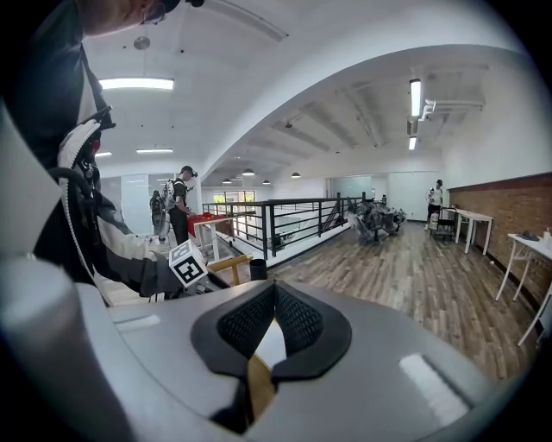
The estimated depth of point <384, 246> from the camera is seven feet.
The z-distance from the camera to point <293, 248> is eight feet.
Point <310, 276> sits five feet from the camera.
